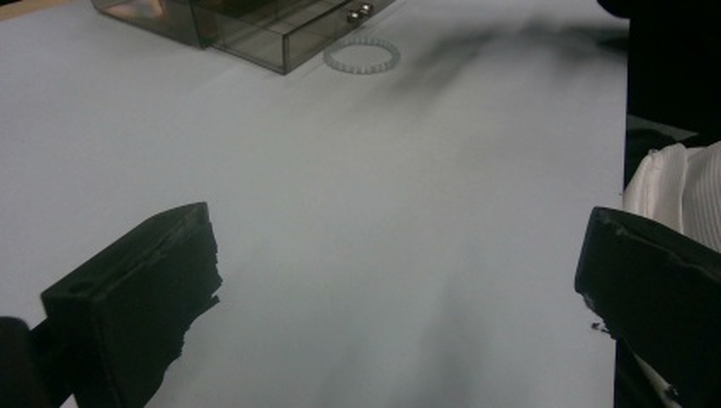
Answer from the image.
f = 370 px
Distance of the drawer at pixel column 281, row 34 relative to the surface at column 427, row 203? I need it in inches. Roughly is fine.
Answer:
7
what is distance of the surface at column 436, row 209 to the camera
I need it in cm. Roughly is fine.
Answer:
20
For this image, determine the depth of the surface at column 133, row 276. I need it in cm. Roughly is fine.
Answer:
6
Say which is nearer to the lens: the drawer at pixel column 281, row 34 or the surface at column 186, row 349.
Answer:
surface at column 186, row 349
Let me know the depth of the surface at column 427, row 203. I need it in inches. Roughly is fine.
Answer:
8
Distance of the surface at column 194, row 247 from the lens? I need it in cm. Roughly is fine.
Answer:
8
